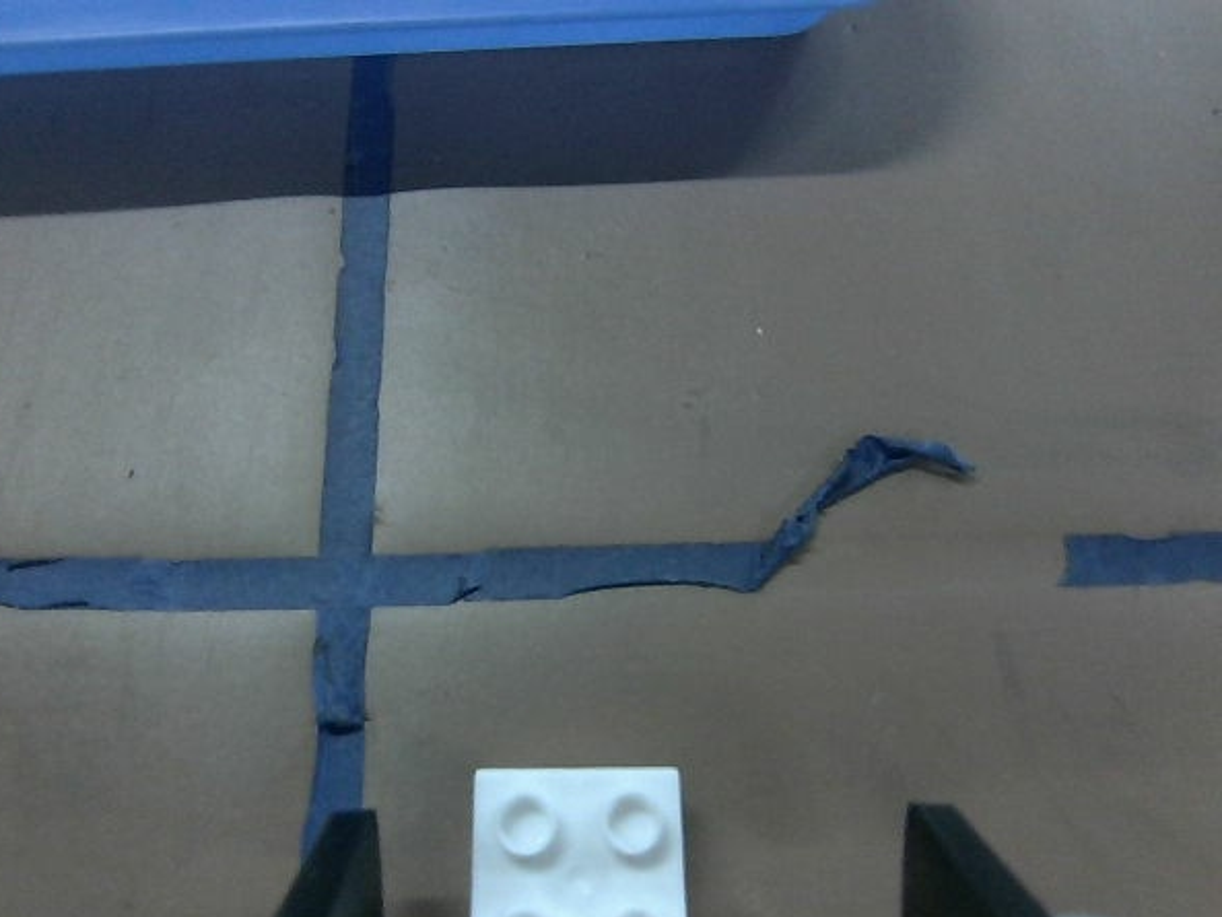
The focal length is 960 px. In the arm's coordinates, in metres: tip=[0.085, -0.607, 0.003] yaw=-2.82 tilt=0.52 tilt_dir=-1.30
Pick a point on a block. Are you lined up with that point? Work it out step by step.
Block: pixel (578, 885)
Spot straight below the gripper: (637, 839)
Gap right in the picture ≈ -0.010 m
Gap up in the picture ≈ -0.006 m
Picture right, in the arm's axes = (cos(yaw), sin(yaw)) = (cos(-2.82), sin(-2.82)) = (-0.949, -0.316)
Picture up, in the arm's axes = (-sin(yaw), cos(yaw)) = (0.316, -0.949)
Move = gap right · picture right + gap up · picture up = -0.010 · (-0.949, -0.316) + (-0.006) · (0.316, -0.949) = (0.008, 0.009) m
Goal = tip + move = (0.085, -0.607) + (0.008, 0.009) = (0.093, -0.598) m
Distance to move = √(0.008² + 0.009²) = 0.012 m
Lined up (within 0.02 m)? 0.012 < 0.02, so yes
